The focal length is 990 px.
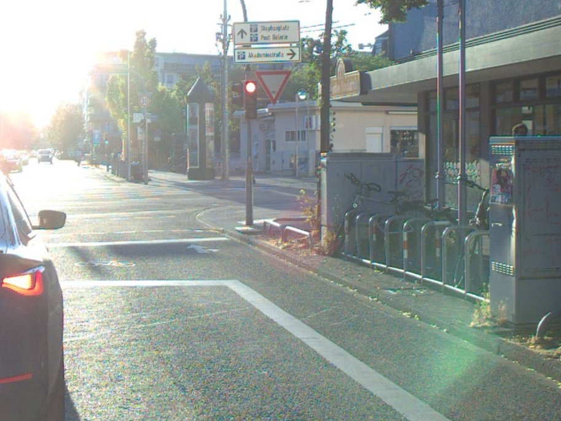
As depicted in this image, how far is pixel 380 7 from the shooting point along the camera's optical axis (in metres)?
18.5

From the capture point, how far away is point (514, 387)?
6.95 metres

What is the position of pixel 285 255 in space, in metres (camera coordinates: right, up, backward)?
(0.07, -0.68, -15.77)

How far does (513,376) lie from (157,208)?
2225 cm

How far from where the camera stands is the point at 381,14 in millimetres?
18781

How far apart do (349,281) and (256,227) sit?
332 inches

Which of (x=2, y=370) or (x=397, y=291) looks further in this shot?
(x=397, y=291)

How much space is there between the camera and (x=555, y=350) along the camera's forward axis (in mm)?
7879

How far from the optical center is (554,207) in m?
9.06

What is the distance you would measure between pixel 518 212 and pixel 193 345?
3.14 metres

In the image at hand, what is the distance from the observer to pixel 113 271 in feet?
43.8

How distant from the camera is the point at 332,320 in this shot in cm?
968

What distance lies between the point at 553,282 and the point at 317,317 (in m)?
2.24

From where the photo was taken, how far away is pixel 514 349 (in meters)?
8.20

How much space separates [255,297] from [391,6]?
328 inches

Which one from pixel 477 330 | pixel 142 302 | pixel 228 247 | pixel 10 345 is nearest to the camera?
pixel 10 345

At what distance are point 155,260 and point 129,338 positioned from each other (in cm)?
662

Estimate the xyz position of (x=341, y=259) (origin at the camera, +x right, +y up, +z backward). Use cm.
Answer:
(88, -66, -1454)

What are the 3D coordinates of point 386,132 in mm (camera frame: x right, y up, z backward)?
(6274, 4448, -59417)

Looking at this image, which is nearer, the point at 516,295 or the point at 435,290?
the point at 516,295

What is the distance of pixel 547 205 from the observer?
29.7 ft

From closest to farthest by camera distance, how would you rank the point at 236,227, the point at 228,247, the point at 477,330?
1. the point at 477,330
2. the point at 228,247
3. the point at 236,227

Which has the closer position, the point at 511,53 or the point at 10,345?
the point at 10,345
